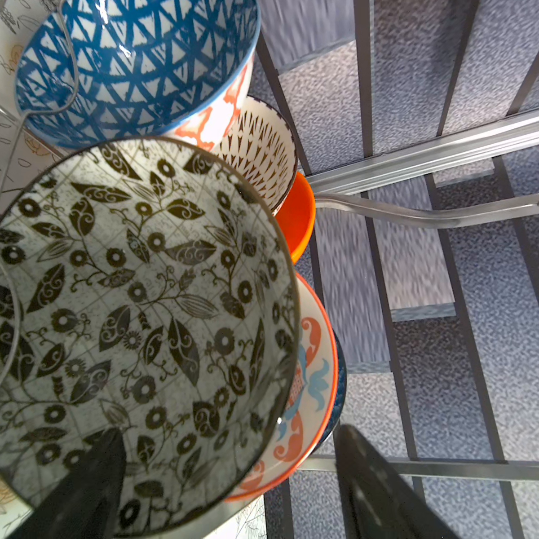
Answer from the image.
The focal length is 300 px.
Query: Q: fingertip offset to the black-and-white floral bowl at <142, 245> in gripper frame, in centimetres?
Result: 3.7 cm to the left; 4.0 cm up; 5.5 cm forward
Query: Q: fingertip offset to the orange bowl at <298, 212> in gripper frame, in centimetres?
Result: 5.8 cm to the right; 1.4 cm up; 19.3 cm forward
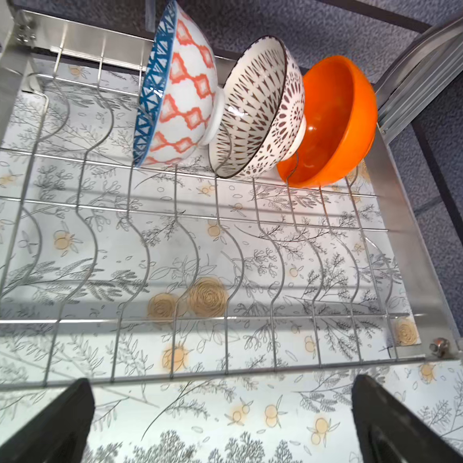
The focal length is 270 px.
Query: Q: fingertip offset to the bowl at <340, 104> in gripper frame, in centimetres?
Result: 11.1 cm to the right; 8.2 cm up; 21.9 cm forward
